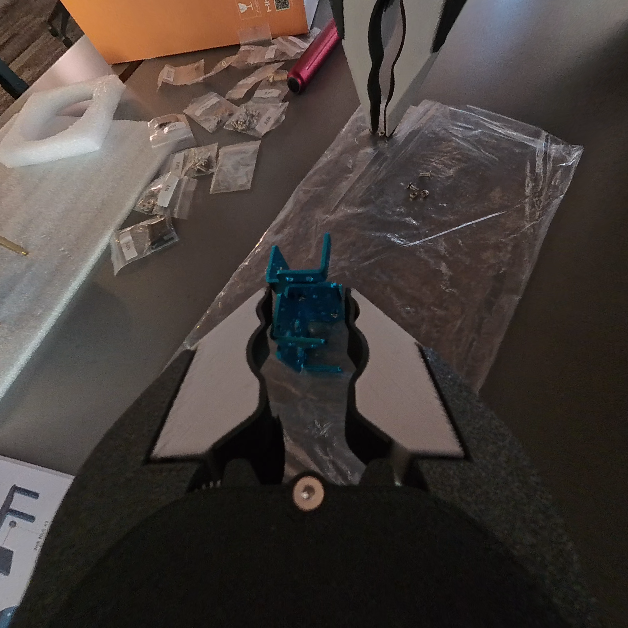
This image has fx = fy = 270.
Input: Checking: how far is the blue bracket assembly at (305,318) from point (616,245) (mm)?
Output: 191
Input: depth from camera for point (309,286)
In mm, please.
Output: 136
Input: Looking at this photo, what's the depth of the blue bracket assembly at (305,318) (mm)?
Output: 162
